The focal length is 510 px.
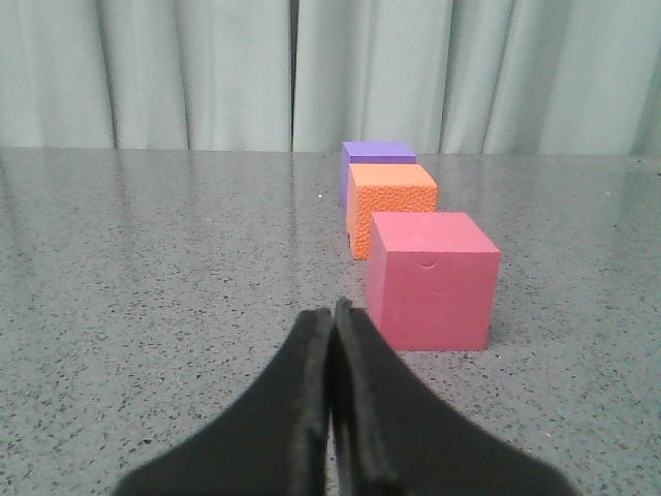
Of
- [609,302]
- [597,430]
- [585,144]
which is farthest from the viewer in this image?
[585,144]

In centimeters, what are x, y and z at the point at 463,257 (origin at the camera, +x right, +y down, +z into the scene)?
(6.7, 1.7, 25.9)

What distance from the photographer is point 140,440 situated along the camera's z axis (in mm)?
214

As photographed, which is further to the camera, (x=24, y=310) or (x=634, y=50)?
(x=634, y=50)

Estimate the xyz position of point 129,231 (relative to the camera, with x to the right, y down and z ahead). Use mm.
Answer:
(-170, 6, 428)

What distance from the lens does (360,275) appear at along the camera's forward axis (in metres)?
0.36

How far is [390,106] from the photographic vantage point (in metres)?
0.70

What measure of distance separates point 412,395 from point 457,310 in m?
0.20

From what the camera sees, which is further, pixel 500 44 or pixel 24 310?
pixel 500 44

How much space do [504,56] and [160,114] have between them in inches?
18.56

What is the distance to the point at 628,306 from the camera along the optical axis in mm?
332

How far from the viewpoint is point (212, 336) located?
0.29 metres

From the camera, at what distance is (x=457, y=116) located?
0.72 metres

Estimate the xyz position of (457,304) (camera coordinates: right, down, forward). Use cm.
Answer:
(6.7, 4.2, 26.9)

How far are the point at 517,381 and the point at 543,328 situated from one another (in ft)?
0.20

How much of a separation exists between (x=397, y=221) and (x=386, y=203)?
0.251 feet

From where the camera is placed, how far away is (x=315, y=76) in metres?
0.67

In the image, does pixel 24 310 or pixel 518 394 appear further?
pixel 24 310

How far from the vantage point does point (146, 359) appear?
0.872 ft

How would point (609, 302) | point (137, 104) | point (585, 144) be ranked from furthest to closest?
point (585, 144)
point (137, 104)
point (609, 302)

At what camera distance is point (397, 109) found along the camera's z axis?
2.299 feet

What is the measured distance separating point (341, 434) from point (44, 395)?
0.20m

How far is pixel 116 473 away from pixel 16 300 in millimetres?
172
